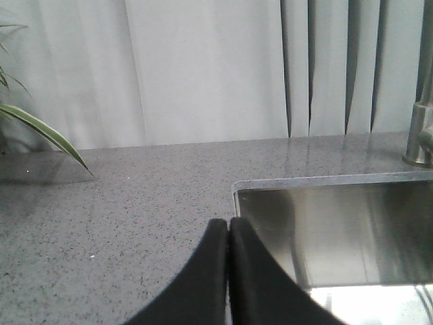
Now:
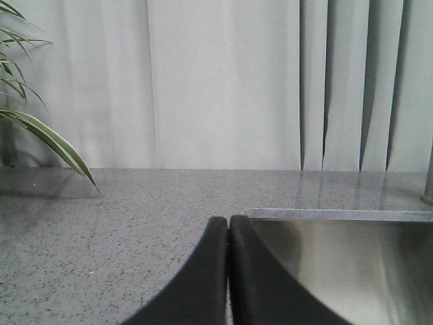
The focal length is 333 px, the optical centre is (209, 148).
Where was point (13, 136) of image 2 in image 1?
[1, 125]
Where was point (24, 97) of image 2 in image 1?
[5, 85]
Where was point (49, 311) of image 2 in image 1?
[55, 296]
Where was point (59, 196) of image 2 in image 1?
[54, 182]
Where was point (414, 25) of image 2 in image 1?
out of view
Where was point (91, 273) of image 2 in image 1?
[92, 257]
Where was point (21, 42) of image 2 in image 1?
out of view
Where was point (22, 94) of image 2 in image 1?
[3, 82]
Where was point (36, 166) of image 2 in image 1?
[27, 151]
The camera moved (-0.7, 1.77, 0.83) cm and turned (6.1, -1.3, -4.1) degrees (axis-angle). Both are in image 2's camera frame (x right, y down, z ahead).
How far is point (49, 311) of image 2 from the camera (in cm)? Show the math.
Same point in image 1: (55, 296)
Lens distortion: small
Corrected for the turn = (55, 296) rotated by (-6.1, 1.3, 4.1) degrees = (44, 327)
Shift in y = 327 - 311 = 16 px
Pixels from centre = 327 - 148 = 179 px
Depth = (focal length * move down - pixels from centre * move ahead) / shift = (333 * 1.77 - 179 * 0.83) / 16 = (589.41 - 148.57) / 16 = 440.84 / 16 = 27.6 cm
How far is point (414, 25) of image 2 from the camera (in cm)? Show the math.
Same point in image 1: out of view, so can't triangulate
Depth by eye: about 56.7 cm
